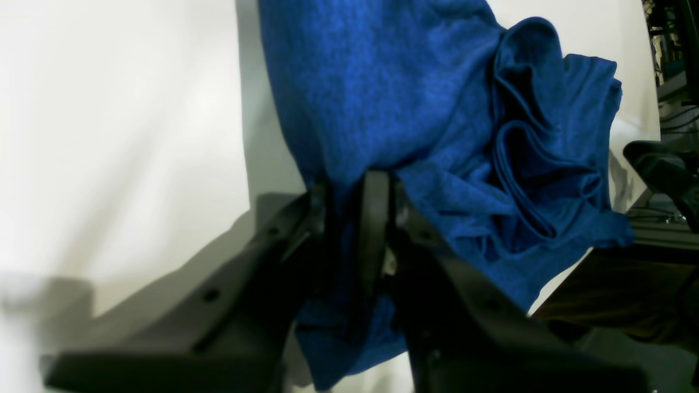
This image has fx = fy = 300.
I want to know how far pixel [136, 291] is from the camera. 105 millimeters
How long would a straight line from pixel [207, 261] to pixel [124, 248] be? 27 millimeters
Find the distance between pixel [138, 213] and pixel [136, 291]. 28 millimeters
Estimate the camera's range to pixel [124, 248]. 103 millimeters
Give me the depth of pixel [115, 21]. 96 millimeters
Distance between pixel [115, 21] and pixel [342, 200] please 95 millimeters
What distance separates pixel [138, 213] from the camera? 105 millimeters
